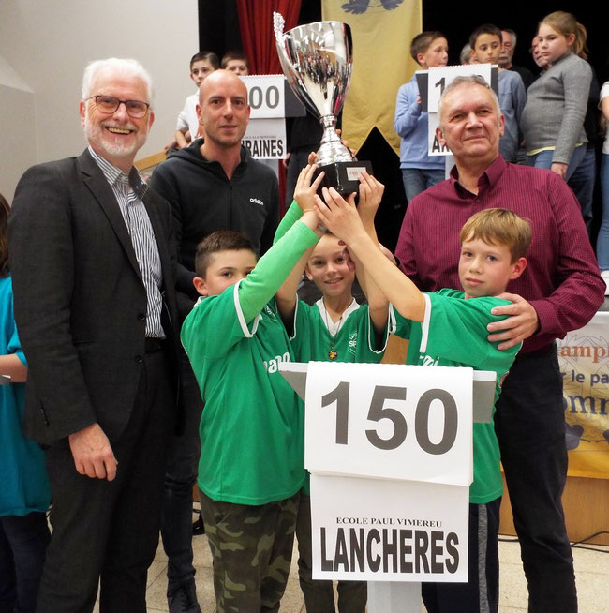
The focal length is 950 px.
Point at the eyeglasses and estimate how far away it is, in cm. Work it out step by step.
Pixel: (115, 103)
Edges: (87, 99), (147, 111)
Size in pixels = √((147 - 87)² + (111 - 99)²) = 61 px
Real size ≈ 14.8 cm
Distance from the camera = focal length × real size / size in pixels = 950 × 14.8 / 61 = 230.5 cm
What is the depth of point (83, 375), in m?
2.22
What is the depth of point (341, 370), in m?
1.78
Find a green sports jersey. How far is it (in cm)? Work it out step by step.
Pixel: (248, 384)
Edges: (245, 502), (296, 224)
Size in pixels = √((296 - 245)² + (502 - 224)²) = 283 px
Real size ≈ 66.6 cm
Distance from the camera = focal length × real size / size in pixels = 950 × 66.6 / 283 = 223.6 cm
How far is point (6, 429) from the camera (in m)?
2.47
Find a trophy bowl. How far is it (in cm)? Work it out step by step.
Pixel: (323, 90)
Edges: (306, 24), (348, 193)
Size in pixels = √((348 - 306)² + (193 - 24)²) = 174 px
Real size ≈ 41.6 cm
Distance from the camera = focal length × real size / size in pixels = 950 × 41.6 / 174 = 227.1 cm
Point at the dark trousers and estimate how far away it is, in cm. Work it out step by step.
Pixel: (182, 485)
Edges: (170, 593), (187, 359)
Size in pixels = √((187 - 170)² + (593 - 359)²) = 235 px
Real size ≈ 69.7 cm
Distance from the camera = focal length × real size / size in pixels = 950 × 69.7 / 235 = 281.8 cm
